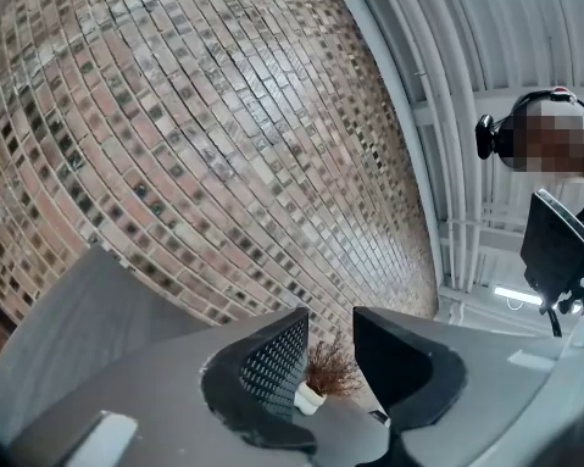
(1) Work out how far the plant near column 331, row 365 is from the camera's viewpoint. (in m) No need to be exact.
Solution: 0.49 m.
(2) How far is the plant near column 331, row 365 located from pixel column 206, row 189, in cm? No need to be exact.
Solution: 69 cm.
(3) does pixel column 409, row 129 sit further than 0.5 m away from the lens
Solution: Yes.
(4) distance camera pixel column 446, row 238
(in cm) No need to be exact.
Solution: 188 cm.
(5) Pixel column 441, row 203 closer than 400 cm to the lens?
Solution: Yes.
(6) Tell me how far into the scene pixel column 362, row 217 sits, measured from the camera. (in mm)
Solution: 1051 mm.
